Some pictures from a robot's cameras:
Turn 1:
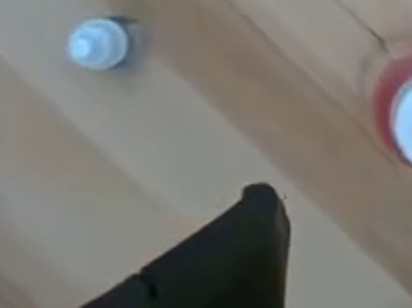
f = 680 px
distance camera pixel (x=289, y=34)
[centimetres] 26.8 cm.
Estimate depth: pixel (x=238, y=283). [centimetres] 8.0 cm.
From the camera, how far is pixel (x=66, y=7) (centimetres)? 28.1 cm.
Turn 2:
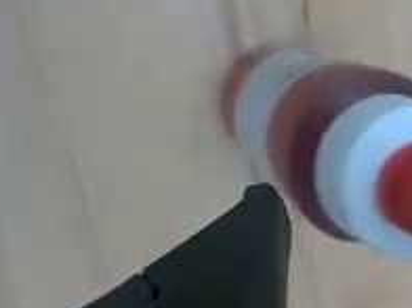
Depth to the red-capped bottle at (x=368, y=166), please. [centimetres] 11.0 cm.
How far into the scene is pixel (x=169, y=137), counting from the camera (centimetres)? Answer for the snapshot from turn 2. 20.2 cm.
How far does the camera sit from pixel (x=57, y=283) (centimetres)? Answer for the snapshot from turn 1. 30.8 cm.
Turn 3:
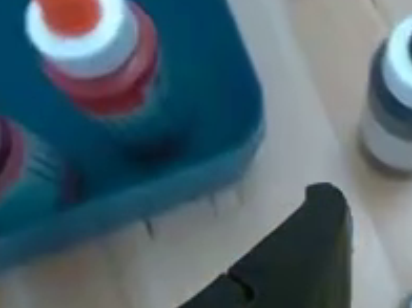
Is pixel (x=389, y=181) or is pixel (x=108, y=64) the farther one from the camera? Pixel (x=389, y=181).
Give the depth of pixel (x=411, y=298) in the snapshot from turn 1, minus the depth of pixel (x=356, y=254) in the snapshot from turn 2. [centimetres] 6.7 cm.
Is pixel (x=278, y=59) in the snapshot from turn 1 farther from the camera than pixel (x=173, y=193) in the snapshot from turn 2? Yes.
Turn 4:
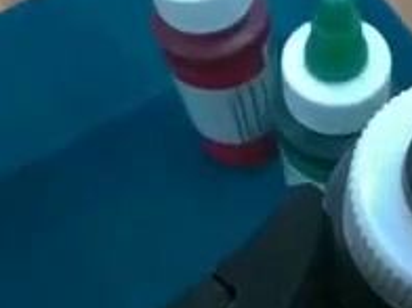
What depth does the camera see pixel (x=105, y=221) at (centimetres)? 26.3 cm.
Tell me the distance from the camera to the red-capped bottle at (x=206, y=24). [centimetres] 18.3 cm.
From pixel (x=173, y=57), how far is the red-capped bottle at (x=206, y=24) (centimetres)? 1.9 cm.
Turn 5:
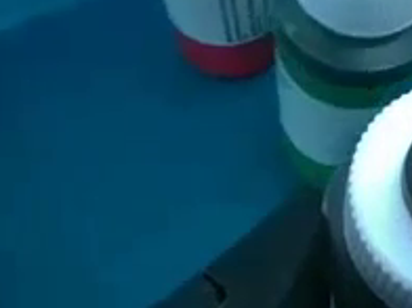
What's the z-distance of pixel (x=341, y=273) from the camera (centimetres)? 8.9 cm.
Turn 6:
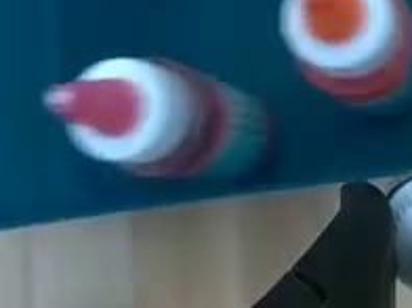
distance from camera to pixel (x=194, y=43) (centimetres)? 28.6 cm.
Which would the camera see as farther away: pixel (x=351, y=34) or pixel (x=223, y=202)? Pixel (x=223, y=202).
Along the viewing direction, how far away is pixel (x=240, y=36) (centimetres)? 27.9 cm.
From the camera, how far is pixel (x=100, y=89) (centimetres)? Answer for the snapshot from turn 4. 26.4 cm.
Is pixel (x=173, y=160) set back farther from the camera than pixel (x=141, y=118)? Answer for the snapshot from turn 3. Yes.
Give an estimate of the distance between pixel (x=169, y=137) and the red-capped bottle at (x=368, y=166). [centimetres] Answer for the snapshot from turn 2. 9.9 cm.
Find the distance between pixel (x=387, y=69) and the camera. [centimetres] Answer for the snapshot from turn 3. 19.3 cm.
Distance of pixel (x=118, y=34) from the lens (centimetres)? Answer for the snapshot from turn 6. 29.8 cm.
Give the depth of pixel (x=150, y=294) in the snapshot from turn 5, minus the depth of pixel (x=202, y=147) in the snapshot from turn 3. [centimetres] -9.2 cm.
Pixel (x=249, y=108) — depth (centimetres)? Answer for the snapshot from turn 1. 27.8 cm.
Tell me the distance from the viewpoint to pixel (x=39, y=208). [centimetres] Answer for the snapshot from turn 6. 27.6 cm.
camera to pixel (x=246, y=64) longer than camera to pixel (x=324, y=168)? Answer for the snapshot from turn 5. Yes.
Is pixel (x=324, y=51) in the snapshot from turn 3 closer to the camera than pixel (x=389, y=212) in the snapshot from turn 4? No.
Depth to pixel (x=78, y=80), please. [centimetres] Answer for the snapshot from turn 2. 19.5 cm.
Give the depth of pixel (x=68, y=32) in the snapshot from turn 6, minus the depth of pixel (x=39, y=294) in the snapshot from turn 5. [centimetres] 10.9 cm.
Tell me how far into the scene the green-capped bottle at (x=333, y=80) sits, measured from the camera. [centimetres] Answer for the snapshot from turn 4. 15.7 cm.
